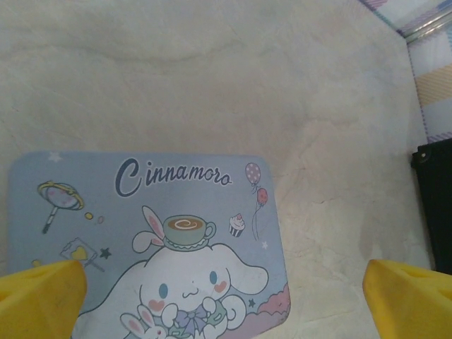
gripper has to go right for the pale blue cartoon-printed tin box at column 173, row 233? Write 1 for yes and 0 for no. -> 0
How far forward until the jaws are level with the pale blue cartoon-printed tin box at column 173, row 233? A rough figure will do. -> 0.07 m
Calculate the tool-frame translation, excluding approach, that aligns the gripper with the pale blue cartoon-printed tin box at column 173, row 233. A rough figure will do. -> 0.03 m left; 0.04 m down
